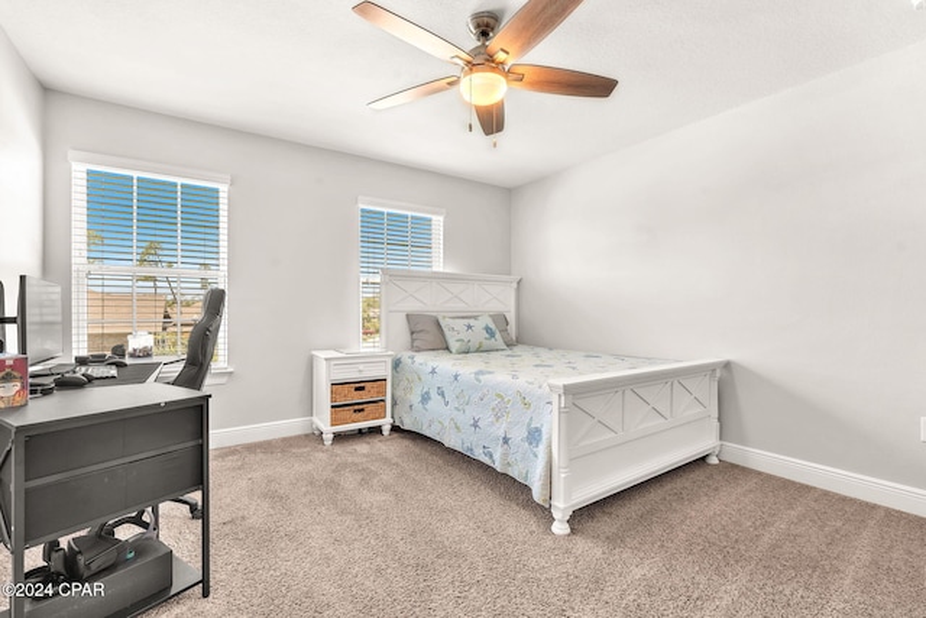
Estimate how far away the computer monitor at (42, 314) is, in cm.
179.9
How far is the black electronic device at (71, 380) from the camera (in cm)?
164.5
